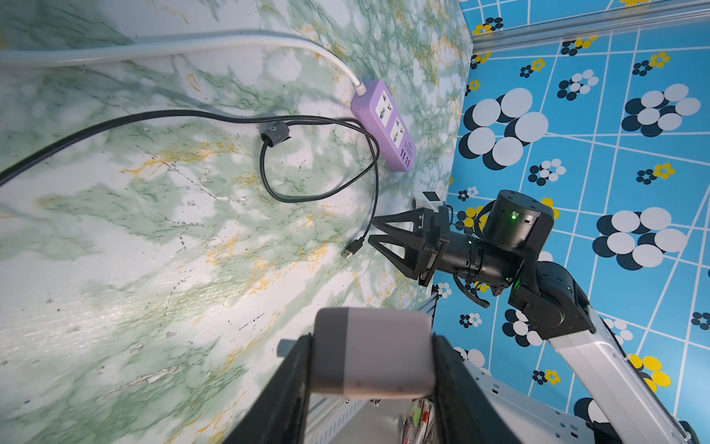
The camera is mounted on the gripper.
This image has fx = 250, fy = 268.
How much distance separates the camera from the spot at 146,254 in mm? It's roughly 188 millimeters from the lens.
What's the spatial distance between the spot at 323,55 and the pink cube charger near 371,352 in mm? ~281 millimeters
Is the spot at 408,379 nearer to the camera than the spot at 91,218, or the other way round? the spot at 408,379
Could you estimate how much farther the spot at 357,197 is from the camera than the spot at 176,123 in mm? 190 millimeters more distance.
From where this photo was taken, how far away is the pink cube charger near 371,352 in mm? 86 millimeters from the camera.
What distance separates the spot at 323,55 from the camera in mm? About 266 millimeters.
How far apart, point to point, are the spot at 146,254 and the spot at 96,20 in mm? About 136 millimeters apart.
